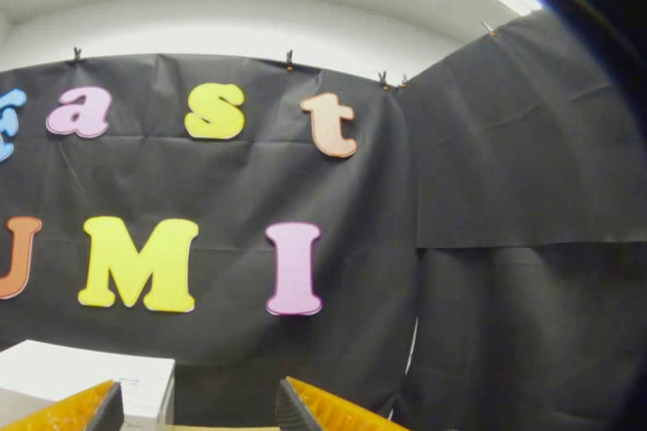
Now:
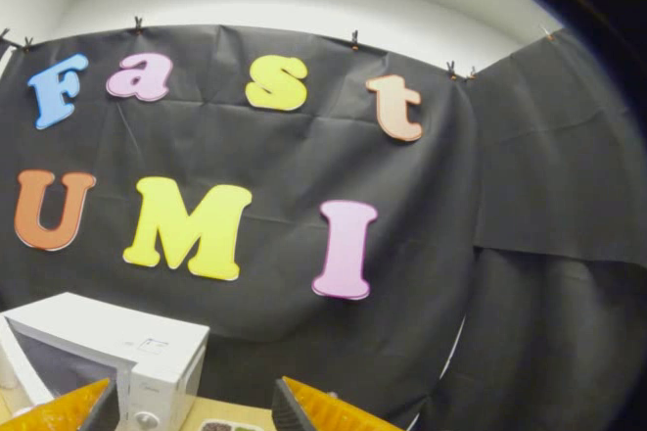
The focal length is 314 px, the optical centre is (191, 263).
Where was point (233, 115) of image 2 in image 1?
[174, 147]
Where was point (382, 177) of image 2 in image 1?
[321, 195]
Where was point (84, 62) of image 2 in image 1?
[22, 98]
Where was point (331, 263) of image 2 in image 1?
[282, 284]
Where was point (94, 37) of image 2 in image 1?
[32, 71]
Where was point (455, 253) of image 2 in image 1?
[400, 257]
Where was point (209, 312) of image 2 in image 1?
[171, 344]
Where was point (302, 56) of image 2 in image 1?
[239, 81]
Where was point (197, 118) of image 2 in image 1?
[138, 152]
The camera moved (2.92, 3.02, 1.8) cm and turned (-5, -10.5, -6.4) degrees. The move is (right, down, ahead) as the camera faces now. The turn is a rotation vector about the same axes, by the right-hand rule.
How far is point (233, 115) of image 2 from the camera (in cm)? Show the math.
Same point in image 1: (174, 147)
Lens distortion: too large to triangulate
Estimated depth ≈ 87.0 cm
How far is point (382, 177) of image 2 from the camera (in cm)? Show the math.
Same point in image 1: (321, 195)
Lens distortion: too large to triangulate
Estimated depth ≈ 77.2 cm
